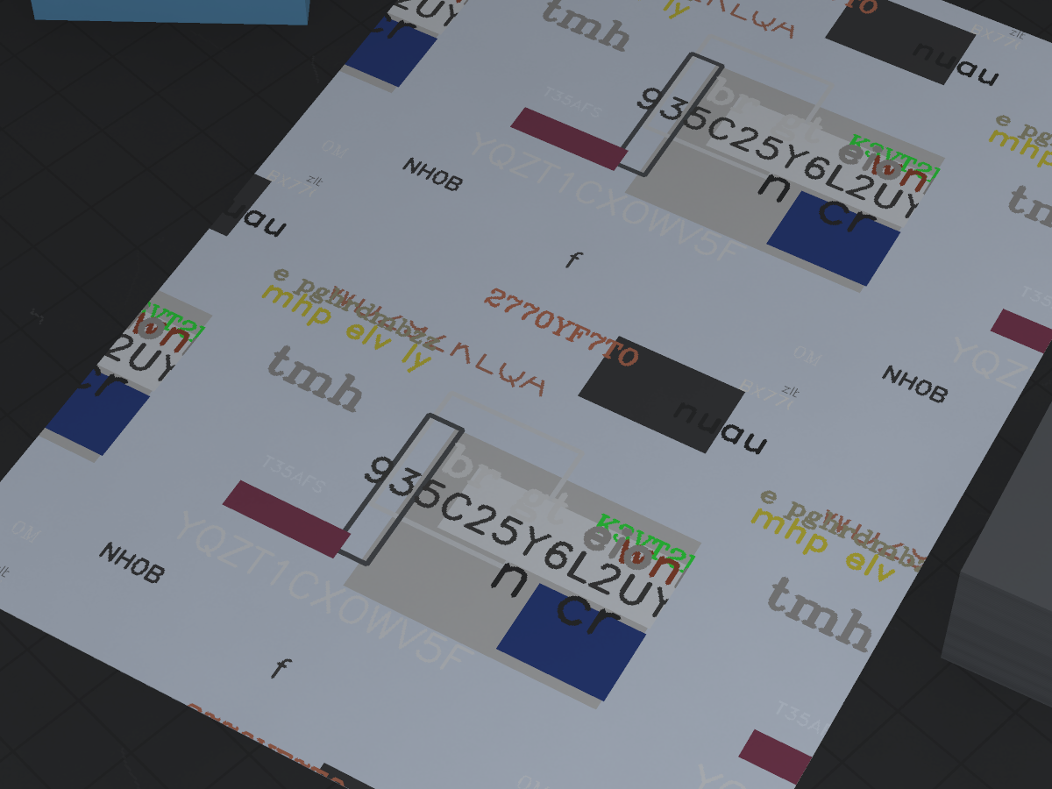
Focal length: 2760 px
**Can you tell how far the spot at [462, 204] is from the camera? Report lengths in millimetres.**
739 mm

**Can you tell how far the spot at [613, 381] is from the camera? Report lengths in millimetres.**
704 mm

**Can you tell how far the spot at [15, 459] is from the camera? Report lengths in millimetres.**
690 mm

